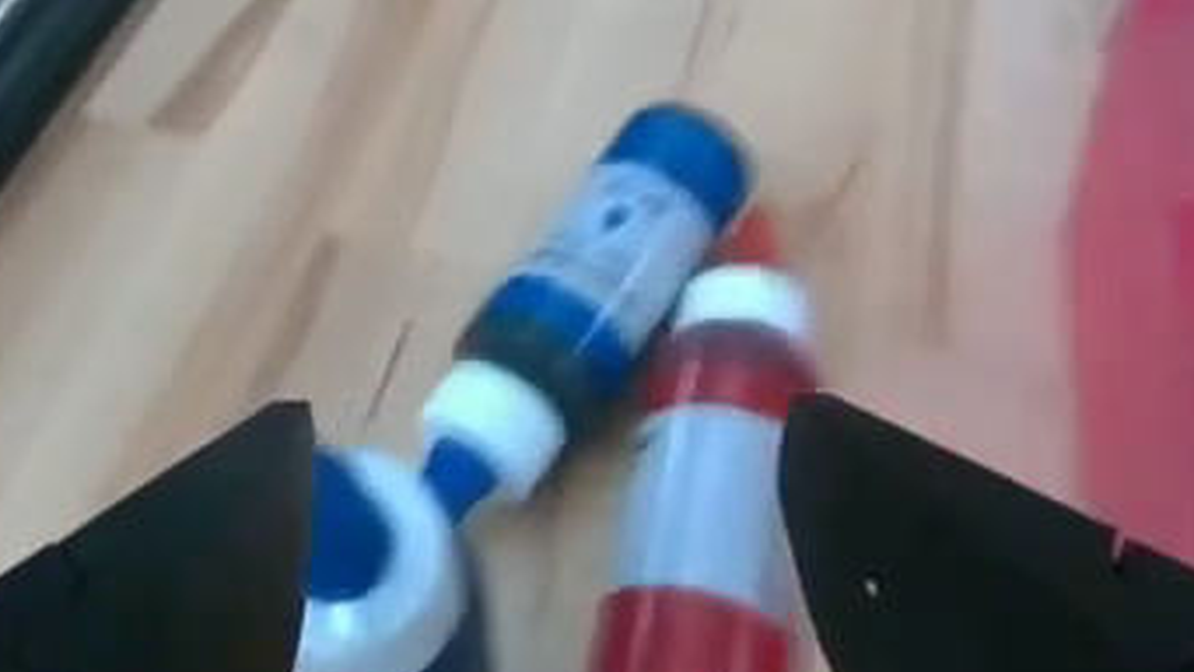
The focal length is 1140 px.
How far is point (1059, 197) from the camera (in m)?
0.28
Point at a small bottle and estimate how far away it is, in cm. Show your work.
Pixel: (558, 337)
Edge pixels: (520, 268), (636, 359)
Apparent size = √((636 - 520)² + (359 - 268)²) = 147 px
True size ≈ 3.0 cm
Distance from the camera = focal length × true size / apparent size = 1140 × 3.0 / 147 = 23.3 cm
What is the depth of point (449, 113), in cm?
31.9
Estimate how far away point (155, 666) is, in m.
0.06
